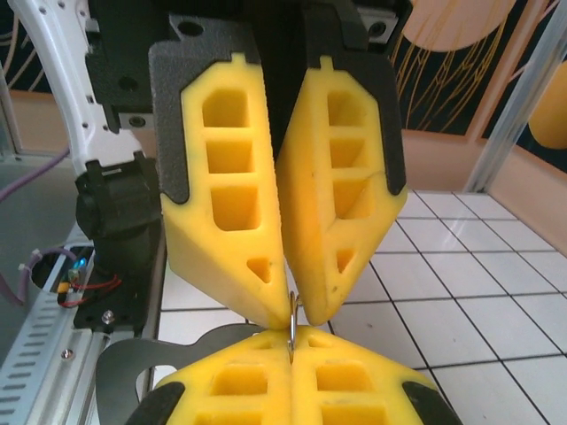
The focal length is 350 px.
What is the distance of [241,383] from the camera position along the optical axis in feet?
0.24

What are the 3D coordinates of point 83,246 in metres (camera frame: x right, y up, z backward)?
(-0.270, -0.041, -0.470)

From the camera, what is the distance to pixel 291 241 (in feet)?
0.34

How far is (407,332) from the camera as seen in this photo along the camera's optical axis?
43.4 centimetres

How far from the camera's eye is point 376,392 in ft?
0.20

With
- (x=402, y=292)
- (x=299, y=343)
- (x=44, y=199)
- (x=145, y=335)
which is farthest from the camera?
(x=44, y=199)

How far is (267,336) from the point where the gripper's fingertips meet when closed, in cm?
1.3

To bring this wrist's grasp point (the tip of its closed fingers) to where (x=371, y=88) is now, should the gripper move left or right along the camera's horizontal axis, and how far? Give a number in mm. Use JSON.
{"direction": "right", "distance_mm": 21}

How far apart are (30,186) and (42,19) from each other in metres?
0.33

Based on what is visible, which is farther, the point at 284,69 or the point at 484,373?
the point at 484,373

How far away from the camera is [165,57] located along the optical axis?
7.9 cm

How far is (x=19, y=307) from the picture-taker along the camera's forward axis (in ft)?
1.23

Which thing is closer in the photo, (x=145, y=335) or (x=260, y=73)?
(x=260, y=73)

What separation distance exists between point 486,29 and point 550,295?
504 millimetres

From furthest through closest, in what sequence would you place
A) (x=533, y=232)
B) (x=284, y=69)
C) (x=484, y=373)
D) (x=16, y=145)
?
(x=533, y=232), (x=16, y=145), (x=484, y=373), (x=284, y=69)

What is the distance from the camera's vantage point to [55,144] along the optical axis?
25.46 inches

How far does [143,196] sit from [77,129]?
8.8 cm

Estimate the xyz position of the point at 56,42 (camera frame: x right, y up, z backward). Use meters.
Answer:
(-0.216, 0.166, -0.329)

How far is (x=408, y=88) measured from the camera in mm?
713

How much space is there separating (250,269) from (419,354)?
0.40 metres

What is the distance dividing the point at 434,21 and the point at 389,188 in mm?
711

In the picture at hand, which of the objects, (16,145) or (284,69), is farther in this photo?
(16,145)

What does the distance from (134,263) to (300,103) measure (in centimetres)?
37.6

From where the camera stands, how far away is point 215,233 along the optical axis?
0.07 metres

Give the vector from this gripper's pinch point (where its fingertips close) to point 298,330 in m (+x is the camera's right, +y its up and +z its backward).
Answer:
(0.002, 0.007, 0.009)

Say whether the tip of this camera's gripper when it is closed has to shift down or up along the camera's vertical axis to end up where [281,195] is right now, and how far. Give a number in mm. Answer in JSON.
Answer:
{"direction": "up", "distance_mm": 41}

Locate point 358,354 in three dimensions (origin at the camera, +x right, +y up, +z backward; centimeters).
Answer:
(1.6, -2.9, -7.3)
